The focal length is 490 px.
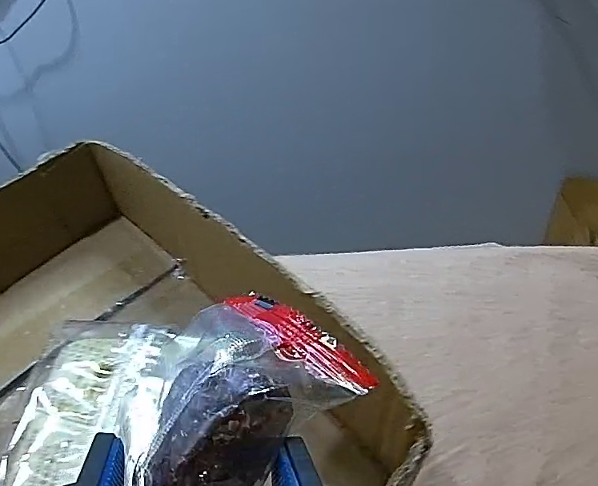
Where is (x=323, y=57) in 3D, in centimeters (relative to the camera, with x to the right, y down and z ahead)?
(3.7, -22.9, 58.1)

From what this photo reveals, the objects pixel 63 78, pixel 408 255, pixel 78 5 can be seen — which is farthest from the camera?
pixel 63 78

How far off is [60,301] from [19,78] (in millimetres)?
486

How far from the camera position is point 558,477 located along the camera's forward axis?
6.75 inches

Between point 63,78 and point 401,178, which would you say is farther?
point 401,178

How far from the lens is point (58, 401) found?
0.169m

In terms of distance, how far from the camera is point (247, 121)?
0.645m

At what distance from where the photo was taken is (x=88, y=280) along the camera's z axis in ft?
0.881

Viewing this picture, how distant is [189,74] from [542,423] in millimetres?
556

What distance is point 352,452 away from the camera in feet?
0.605

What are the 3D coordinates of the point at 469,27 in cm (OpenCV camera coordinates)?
(21.9, -26.7, 54.4)

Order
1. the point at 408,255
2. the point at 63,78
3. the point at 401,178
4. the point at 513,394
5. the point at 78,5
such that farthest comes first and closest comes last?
1. the point at 401,178
2. the point at 63,78
3. the point at 78,5
4. the point at 408,255
5. the point at 513,394

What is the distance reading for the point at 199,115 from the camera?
2.091 feet

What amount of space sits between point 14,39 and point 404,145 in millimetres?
542

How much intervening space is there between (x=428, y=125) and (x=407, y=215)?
158 mm

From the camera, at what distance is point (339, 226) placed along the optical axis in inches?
30.12

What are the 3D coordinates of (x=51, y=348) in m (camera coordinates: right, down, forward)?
(-0.116, 0.048, 0.208)

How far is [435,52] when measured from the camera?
0.571m

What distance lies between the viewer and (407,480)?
0.130m

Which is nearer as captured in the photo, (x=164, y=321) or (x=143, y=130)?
(x=164, y=321)

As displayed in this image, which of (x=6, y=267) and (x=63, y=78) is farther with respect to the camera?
(x=63, y=78)

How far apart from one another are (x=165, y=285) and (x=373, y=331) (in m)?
0.114

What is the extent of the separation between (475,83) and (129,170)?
501 millimetres
